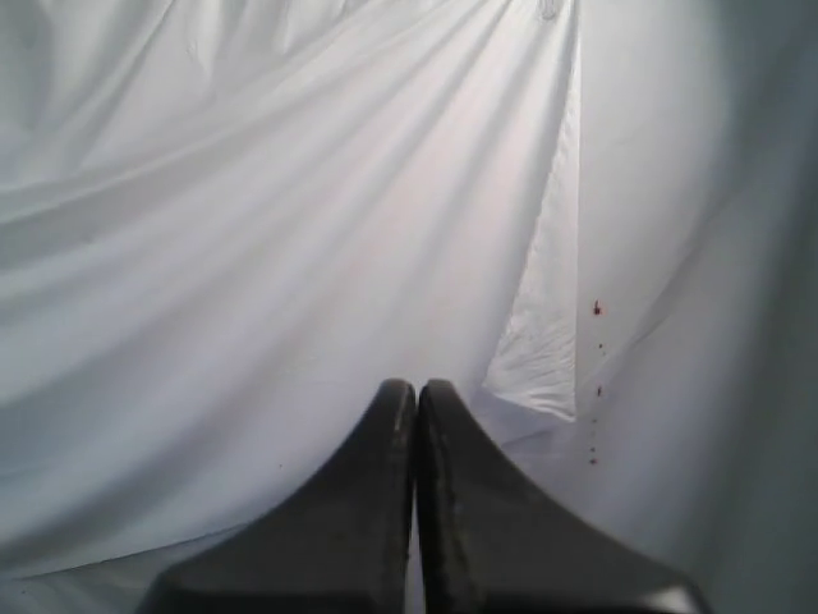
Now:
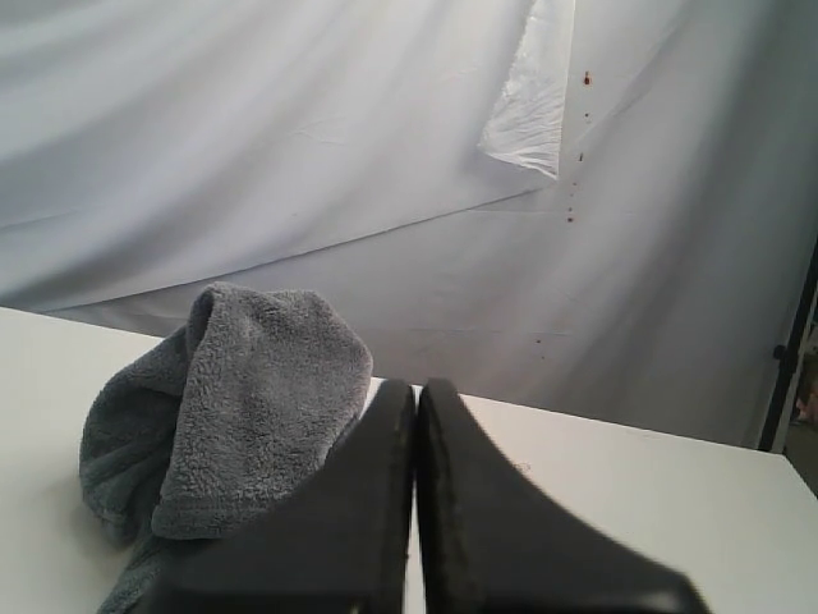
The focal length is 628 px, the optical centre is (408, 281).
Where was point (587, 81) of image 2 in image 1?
[597, 311]
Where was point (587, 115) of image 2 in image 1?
[601, 346]
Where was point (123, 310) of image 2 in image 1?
[84, 580]
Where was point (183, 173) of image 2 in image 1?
[159, 422]
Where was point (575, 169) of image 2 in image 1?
[594, 405]
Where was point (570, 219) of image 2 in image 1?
[593, 460]
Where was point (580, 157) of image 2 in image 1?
[599, 392]
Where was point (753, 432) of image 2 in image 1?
out of view
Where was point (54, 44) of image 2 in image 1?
[29, 292]
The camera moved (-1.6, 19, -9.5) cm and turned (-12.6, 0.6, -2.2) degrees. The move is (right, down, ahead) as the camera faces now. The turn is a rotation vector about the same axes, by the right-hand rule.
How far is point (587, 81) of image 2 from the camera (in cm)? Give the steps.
In image 1: (597, 311)
Lens distortion: small
Corrected for the turn = (597, 311) rotated by (12.6, -0.6, 2.2) degrees = (594, 179)
Parallax in y = 179 - 81 = 98 px
Pixels from centre = 179 - 281 = -102 px
Depth = (focal length * move down - pixels from centre * move ahead) / parallax = (628 * 19 - (-102) * (-9.5)) / 98 = (11932 - 969) / 98 = 10963 / 98 = 111.9 cm
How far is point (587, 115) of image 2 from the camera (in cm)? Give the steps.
In image 1: (601, 346)
Lens distortion: small
Corrected for the turn = (601, 346) rotated by (12.6, -0.6, 2.2) degrees = (594, 215)
Parallax in y = 215 - 115 = 100 px
Pixels from centre = 215 - 281 = -66 px
Depth = (focal length * move down - pixels from centre * move ahead) / parallax = (628 * 19 - (-66) * (-9.5)) / 100 = (11932 - 627) / 100 = 11305 / 100 = 113.0 cm
